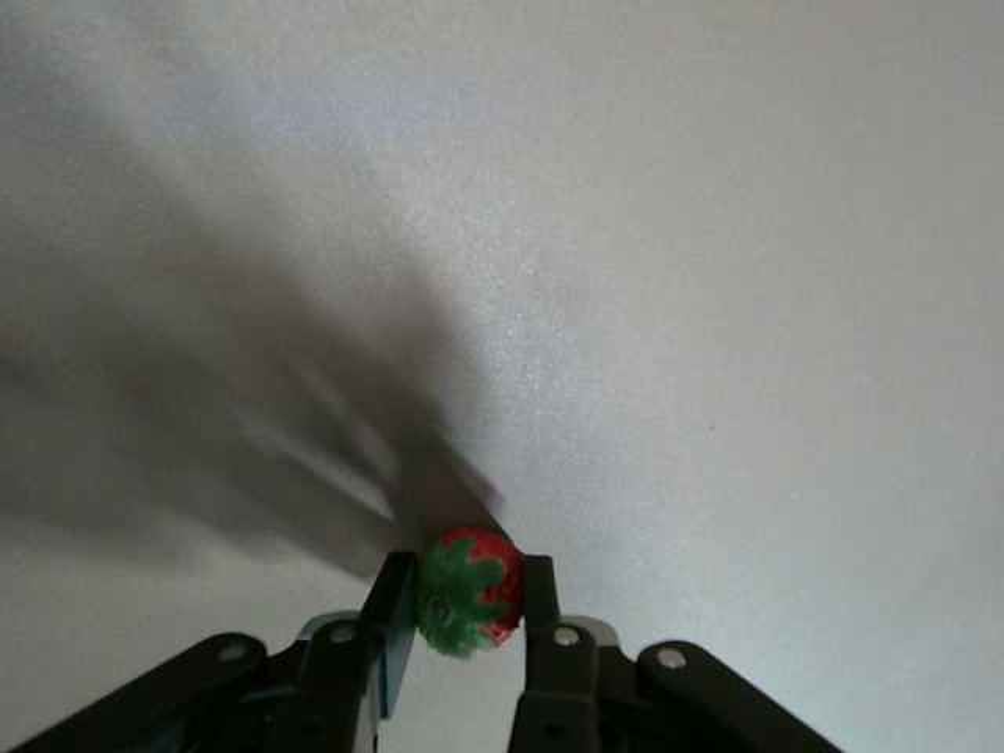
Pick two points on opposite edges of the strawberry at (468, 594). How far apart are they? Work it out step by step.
Real size ≈ 3.1 cm
Opposite edges: (467, 658), (471, 528)
Size in pixels = √((471 − 467)² + (658 − 528)²) = 130 px
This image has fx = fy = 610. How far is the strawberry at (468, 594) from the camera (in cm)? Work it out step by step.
Depth = focal length × real size / size in pixels = 610 × 3.1 / 130 = 14.5 cm
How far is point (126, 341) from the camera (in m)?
0.116
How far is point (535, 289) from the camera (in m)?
0.141
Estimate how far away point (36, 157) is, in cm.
9.9
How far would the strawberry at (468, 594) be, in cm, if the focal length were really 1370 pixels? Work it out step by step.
Depth = focal length × real size / size in pixels = 1370 × 3.1 / 130 = 32.7 cm
